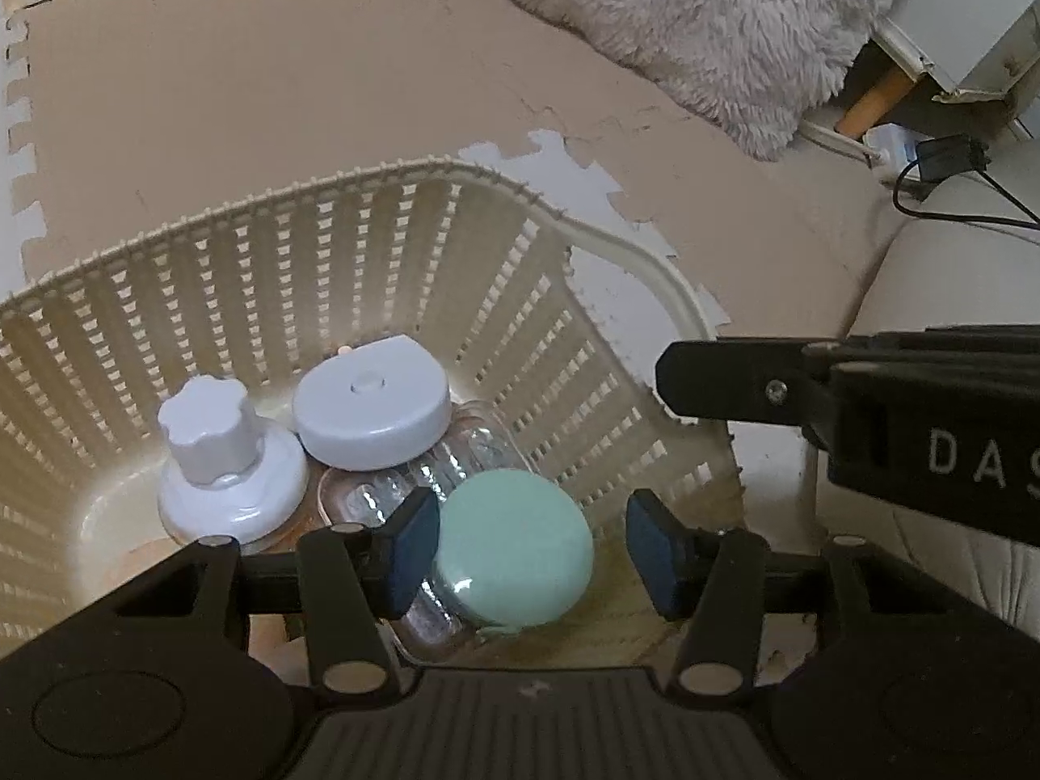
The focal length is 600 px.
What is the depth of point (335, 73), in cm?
30.6
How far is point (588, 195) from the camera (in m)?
0.32
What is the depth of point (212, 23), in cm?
29.6
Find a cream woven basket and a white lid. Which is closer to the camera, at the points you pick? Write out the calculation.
Cream woven basket: at (24, 430), depth ≈ 12.7 cm
White lid: at (374, 405), depth ≈ 18.2 cm
Comparison: 12.7 < 18.2
Closer to the camera: cream woven basket
